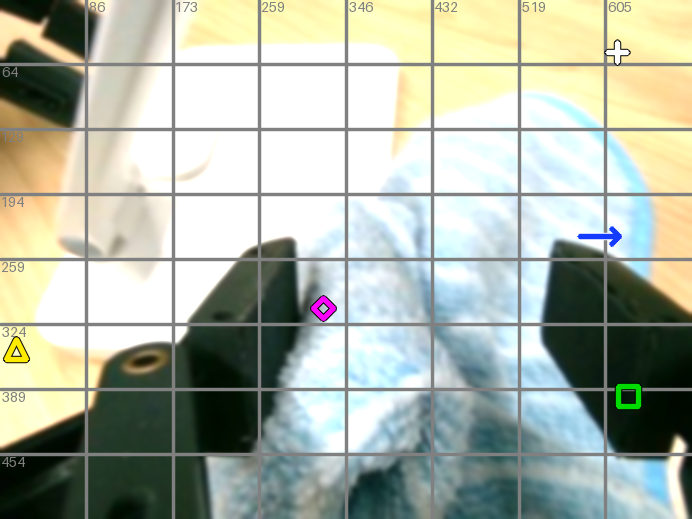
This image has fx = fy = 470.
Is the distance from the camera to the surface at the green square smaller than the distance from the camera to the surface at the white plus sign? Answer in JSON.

{"value": true}

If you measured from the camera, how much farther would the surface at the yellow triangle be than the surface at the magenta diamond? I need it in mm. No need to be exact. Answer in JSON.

{"value_mm": 96}

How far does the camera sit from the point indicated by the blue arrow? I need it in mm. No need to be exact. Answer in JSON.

{"value_mm": 163}

